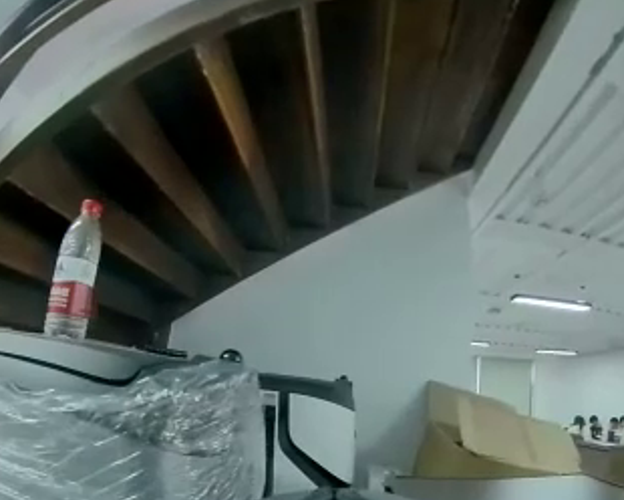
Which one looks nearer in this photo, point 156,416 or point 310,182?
point 156,416

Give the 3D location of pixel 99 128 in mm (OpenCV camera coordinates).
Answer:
(-505, -323, 678)

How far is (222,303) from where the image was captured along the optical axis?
1.580 metres

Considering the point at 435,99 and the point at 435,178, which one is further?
the point at 435,178

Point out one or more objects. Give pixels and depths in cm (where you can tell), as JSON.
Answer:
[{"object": "plastic-wrapped appliance", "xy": [41, 460]}, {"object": "bottle", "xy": [73, 267], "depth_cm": 39.2}]

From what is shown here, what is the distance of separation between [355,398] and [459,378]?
0.572 meters

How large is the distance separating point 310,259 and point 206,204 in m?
0.642

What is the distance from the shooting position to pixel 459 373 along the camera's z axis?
1.385 m

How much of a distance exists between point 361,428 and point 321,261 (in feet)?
2.942

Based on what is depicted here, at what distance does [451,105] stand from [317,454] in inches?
60.70

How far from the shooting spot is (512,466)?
2.122ft

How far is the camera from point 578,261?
7.937 feet

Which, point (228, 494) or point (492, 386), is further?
point (492, 386)

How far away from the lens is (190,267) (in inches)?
58.32

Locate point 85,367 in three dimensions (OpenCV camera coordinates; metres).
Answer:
(-0.244, 0.109, 0.265)

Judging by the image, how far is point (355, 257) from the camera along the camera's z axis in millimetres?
1631

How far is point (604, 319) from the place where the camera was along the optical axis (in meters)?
3.234

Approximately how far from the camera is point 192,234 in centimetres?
120.1
